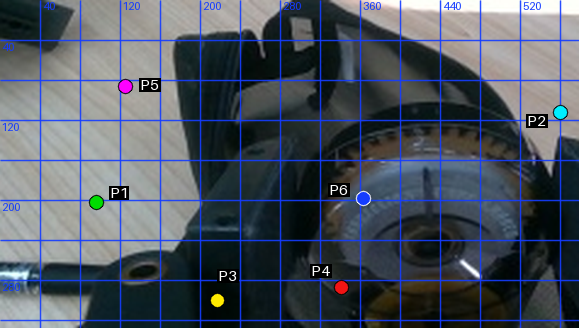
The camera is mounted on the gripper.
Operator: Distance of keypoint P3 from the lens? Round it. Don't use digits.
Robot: seven centimetres
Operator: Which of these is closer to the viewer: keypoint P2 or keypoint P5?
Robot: keypoint P2
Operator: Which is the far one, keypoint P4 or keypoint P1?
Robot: keypoint P1
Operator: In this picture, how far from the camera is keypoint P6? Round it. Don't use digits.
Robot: nine centimetres
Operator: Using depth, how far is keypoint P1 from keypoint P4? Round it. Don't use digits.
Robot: seventeen centimetres
